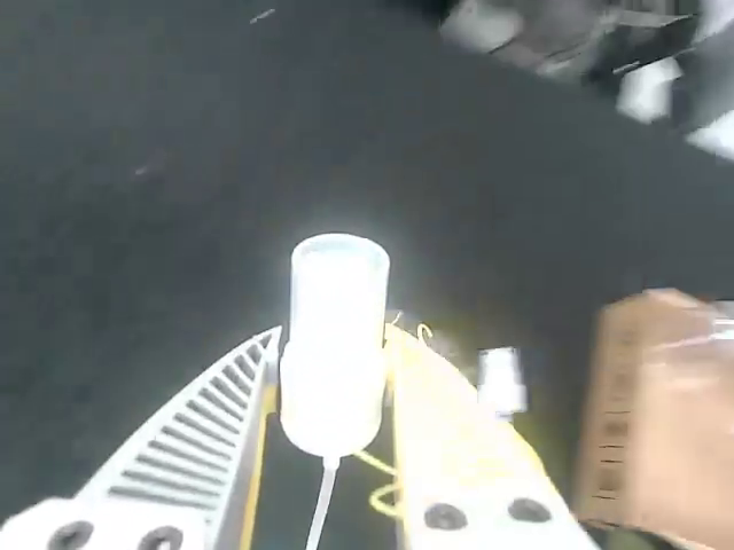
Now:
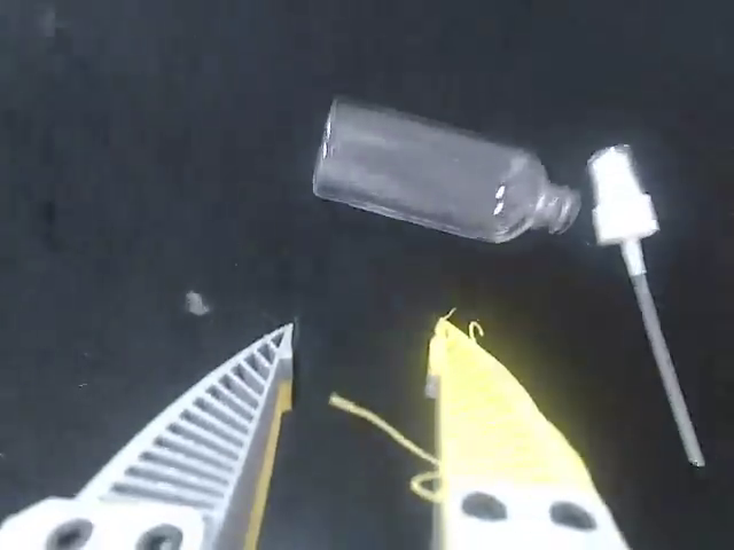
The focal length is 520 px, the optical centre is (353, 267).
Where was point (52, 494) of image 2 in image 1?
hidden
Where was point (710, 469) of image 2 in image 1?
out of view
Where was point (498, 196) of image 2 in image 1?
hidden
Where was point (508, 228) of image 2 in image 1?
hidden
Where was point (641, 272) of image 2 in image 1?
hidden
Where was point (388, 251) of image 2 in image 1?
hidden
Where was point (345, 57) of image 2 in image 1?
hidden
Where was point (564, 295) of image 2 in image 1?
hidden
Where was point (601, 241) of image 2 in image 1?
hidden
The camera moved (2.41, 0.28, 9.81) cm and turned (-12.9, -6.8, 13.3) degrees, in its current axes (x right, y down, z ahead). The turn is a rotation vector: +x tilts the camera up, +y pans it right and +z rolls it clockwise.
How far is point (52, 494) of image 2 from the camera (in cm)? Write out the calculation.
In image 1: hidden, so can't triangulate
Depth: about 21.8 cm
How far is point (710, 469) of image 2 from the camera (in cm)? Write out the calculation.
In image 1: out of view, so can't triangulate
Depth: about 23.1 cm
